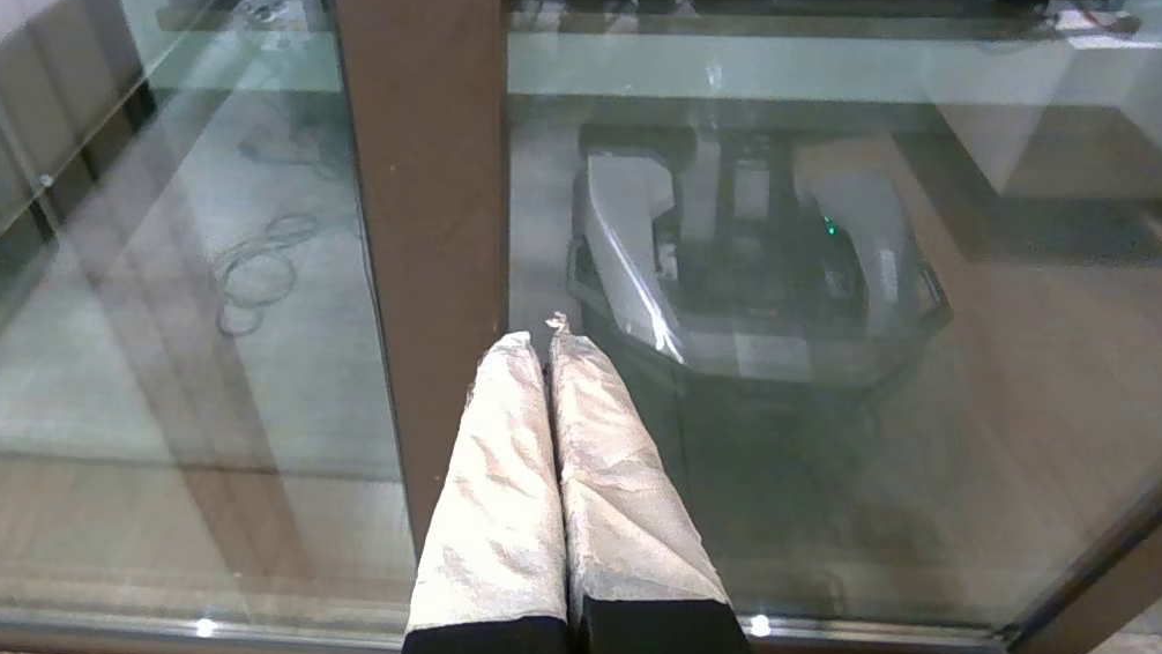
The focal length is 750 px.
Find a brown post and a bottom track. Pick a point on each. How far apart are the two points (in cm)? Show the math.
Brown post: pixel (429, 207), depth ≈ 46.7 cm
Bottom track: pixel (81, 641), depth ≈ 102.9 cm
Gap in the image plane ≈ 68.6 cm
Depth gap = 102.9 - 46.7 = 56.2 cm
Distance = sqrt(gap in the image plane^2 + depth gap^2) = sqrt(68.6^2 + 56.2^2) = 88.7 cm
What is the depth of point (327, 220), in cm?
53.5
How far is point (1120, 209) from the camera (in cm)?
49.1
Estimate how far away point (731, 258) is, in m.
0.55
